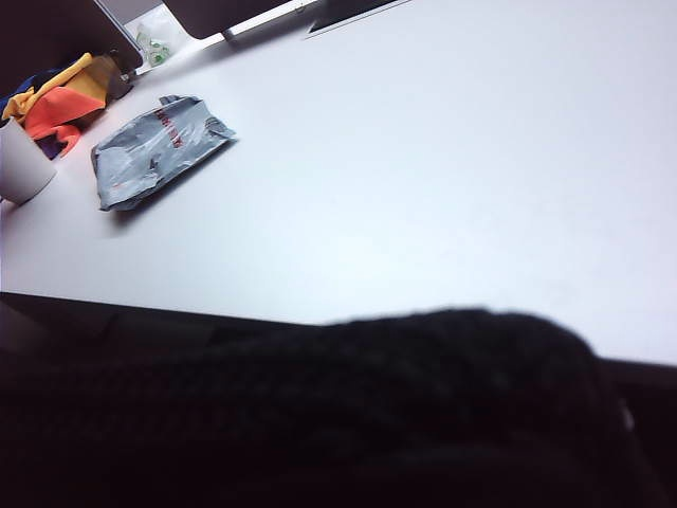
The grey packet near <159, 149> is how far from the camera, in centimeters?
~77.2 centimetres
The spot at pixel <275, 77> is how far from the camera, in centimeters?
~85.2 centimetres
The white cup near <18, 158> is how far from the camera, in centimeters?
~112.1 centimetres
